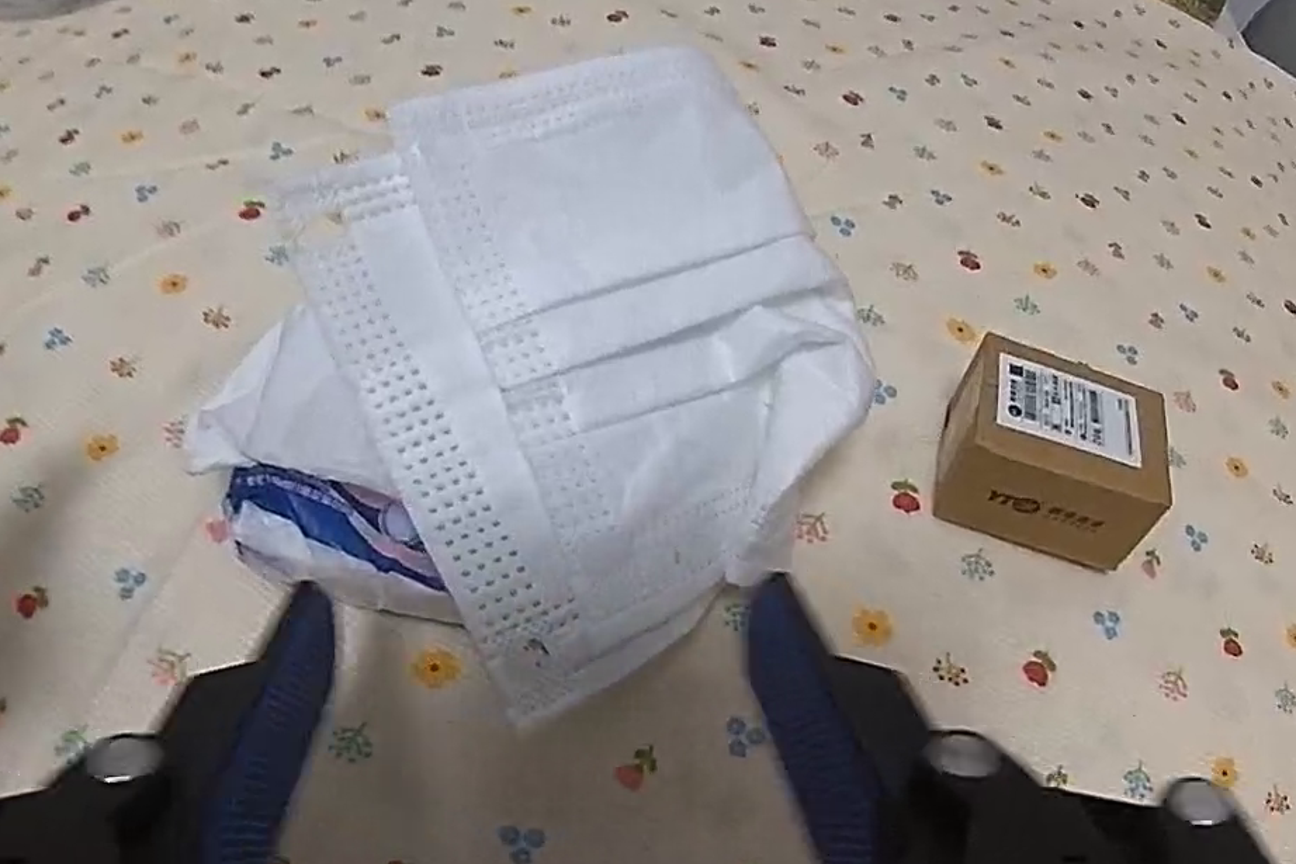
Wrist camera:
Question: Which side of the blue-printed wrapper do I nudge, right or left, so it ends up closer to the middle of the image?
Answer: left

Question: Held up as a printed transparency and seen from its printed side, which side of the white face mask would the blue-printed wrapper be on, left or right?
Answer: left

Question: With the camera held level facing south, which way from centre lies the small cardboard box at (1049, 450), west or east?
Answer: west

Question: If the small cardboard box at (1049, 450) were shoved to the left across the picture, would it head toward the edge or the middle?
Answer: the middle

